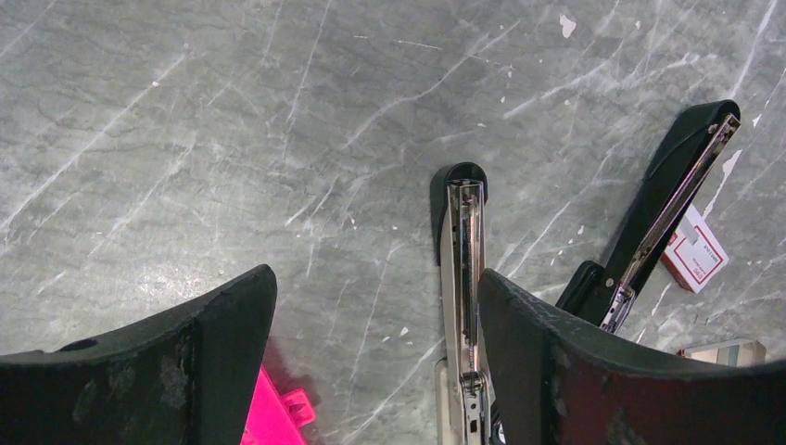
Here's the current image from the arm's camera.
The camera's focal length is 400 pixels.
Prompt: If the end effector travels 3.9 cm straight along where it's pointed, does it stop short of the red-and-white box at pixel [694, 259]? Return a boolean.
Response: true

Prompt: The red-and-white box at pixel [694, 259] - right of the hand or not? Return a boolean.
Response: true

